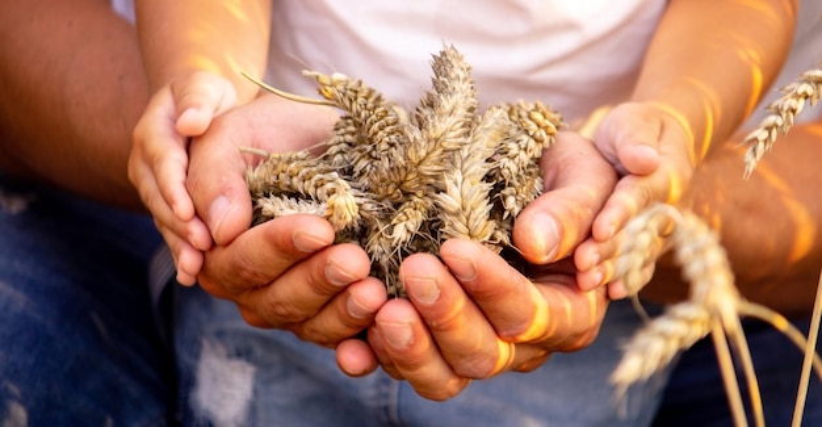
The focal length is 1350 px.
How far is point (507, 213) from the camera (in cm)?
70.6
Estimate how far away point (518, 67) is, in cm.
91.5
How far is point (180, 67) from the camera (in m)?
0.83
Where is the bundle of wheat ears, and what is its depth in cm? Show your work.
Pixel: (412, 168)
Edge pixels: (250, 189), (552, 142)
Apparent size = sqrt((552 - 250)^2 + (189 - 142)^2) = 306 px
Physical size: about 16.0 cm
Distance from the camera = focal length * physical size / apparent size = 1350 * 16.0 / 306 = 70.6 cm
